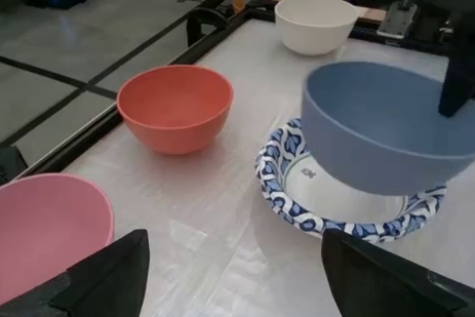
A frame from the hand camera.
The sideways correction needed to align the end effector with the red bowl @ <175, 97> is 0.055 m to the left.
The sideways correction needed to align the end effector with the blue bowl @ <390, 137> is 0.163 m to the right.
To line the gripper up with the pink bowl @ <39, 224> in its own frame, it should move 0.182 m to the left and 0.097 m down.
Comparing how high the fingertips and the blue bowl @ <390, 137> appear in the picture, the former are lower.
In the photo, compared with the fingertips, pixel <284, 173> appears higher.
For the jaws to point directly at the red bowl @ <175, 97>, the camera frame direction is up.
